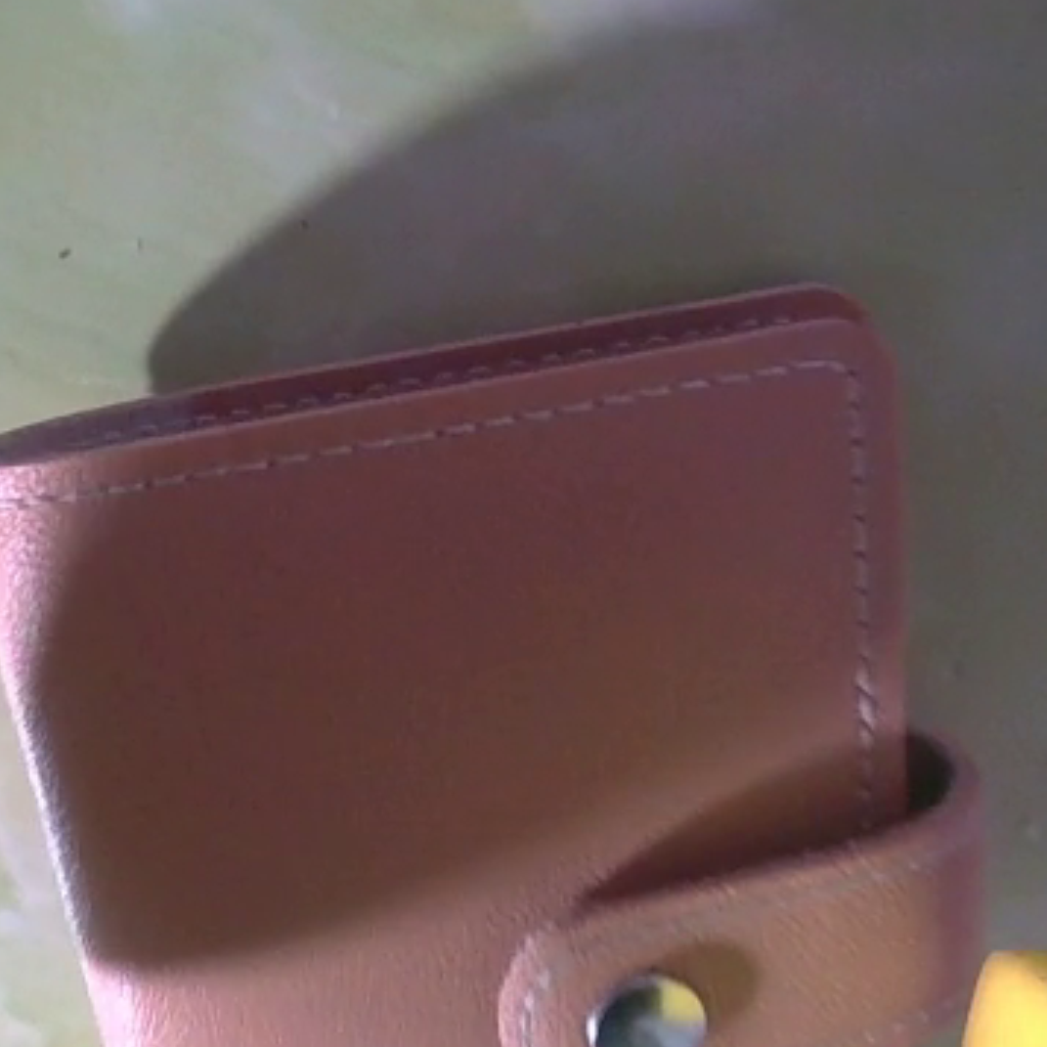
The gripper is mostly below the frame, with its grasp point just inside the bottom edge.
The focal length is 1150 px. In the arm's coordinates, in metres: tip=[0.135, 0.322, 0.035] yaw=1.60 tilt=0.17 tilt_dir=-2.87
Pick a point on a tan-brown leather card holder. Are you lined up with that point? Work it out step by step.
Tan-brown leather card holder: at (523, 866)
Spot straight below the gripper: (400, 995)
Gap right in the image ≈ 0.010 m
Gap up in the image ≈ 0.012 m
Image right, in the arm's axes = (cos(yaw), sin(yaw)) = (cos(1.60), sin(1.60)) = (-0.029, 1.000)
Image up, in the arm's axes = (-sin(yaw), cos(yaw)) = (-1.000, -0.029)
Move = gap right × image right + gap up × image up = 0.010 × (-0.029, 1.000) + 0.012 × (-1.000, -0.029) = (-0.012, 0.010) m
New position = tip + move = (0.135, 0.322) + (-0.012, 0.010) = (0.123, 0.332) m
Distance to move = √((-0.012)² + 0.010²) = 0.016 m
Lined up (within 0.02 m)? 0.016 < 0.02, so yes
